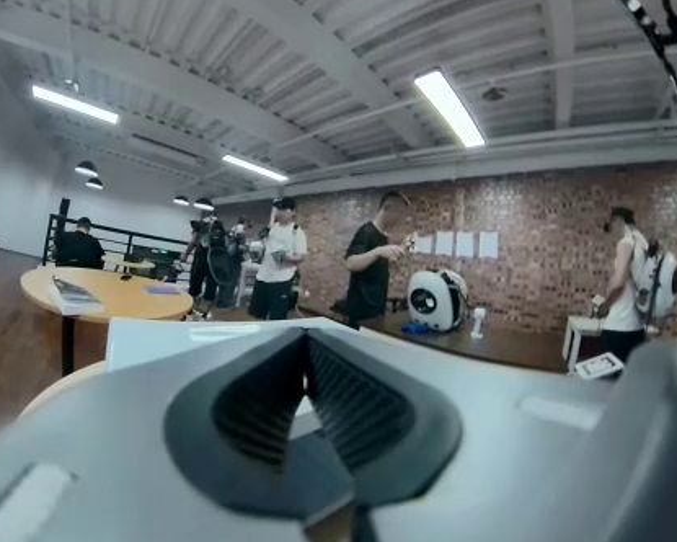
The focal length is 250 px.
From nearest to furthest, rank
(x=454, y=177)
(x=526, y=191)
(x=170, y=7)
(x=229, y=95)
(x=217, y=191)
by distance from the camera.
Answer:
(x=170, y=7) < (x=229, y=95) < (x=526, y=191) < (x=454, y=177) < (x=217, y=191)

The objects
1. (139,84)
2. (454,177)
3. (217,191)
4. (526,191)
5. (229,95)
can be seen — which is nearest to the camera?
(139,84)

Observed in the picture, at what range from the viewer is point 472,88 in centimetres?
201.3

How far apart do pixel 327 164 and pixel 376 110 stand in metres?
1.77

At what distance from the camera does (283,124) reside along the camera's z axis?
296.0 centimetres

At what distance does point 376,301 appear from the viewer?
1.96 metres

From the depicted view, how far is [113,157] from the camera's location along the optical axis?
3218mm

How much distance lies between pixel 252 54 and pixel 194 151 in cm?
272.6

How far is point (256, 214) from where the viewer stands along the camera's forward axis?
5.45 metres

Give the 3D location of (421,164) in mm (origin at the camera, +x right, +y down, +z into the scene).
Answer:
(1219, -1457, 3225)

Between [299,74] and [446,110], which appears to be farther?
[299,74]

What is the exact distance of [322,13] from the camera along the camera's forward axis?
4.055ft

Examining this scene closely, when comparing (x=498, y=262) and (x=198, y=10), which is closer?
(x=198, y=10)

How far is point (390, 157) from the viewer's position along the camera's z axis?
3067 mm

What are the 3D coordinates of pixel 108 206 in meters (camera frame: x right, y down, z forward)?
(-4.398, -1.007, 3.415)

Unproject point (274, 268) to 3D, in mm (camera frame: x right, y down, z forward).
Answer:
(-601, -12, 2315)

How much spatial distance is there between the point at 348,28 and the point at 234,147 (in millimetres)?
3421

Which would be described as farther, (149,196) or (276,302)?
(149,196)

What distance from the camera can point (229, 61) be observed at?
1.75 meters

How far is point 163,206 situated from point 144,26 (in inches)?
139.89

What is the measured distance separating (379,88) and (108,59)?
284.0 centimetres

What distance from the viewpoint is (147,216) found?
3860 mm

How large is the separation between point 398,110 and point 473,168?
4.351ft
